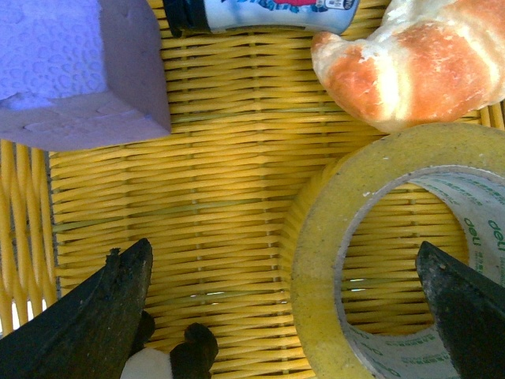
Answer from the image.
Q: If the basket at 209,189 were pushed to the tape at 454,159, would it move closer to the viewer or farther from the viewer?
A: closer
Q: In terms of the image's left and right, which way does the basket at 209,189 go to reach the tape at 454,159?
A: right
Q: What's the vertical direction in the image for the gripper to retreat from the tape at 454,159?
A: down
